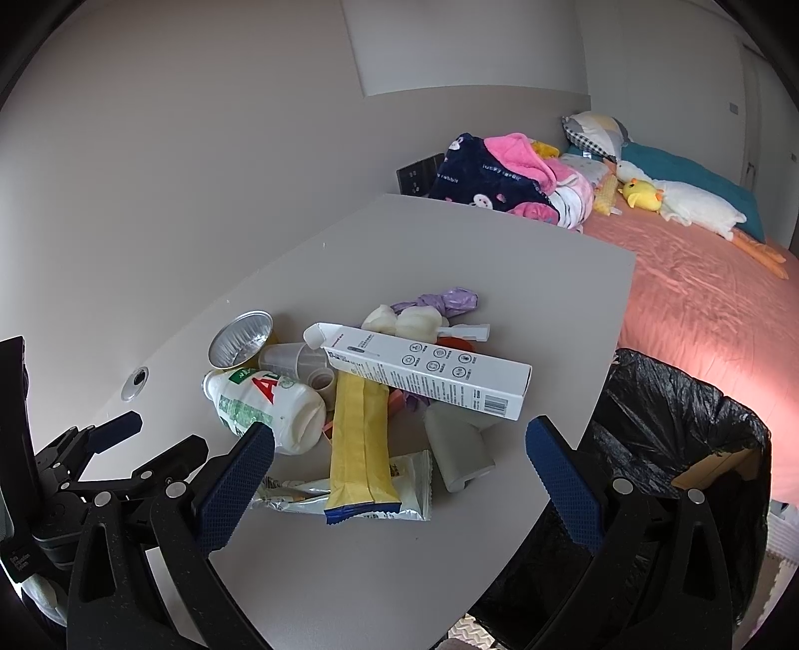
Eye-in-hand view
teleop here, will the carton seen at (478, 382) fit between the pads at 2 centimeters open?
A) Yes B) No
-> B) No
Does the yellow wrapper seen at (359, 463) or the black trash bag sit farther from the camera?
A) the black trash bag B) the yellow wrapper
-> A) the black trash bag
How much distance separates the camera from the carton seen at (478, 382)?
A) 17.3 centimeters B) 29.0 centimeters
-> A) 17.3 centimeters
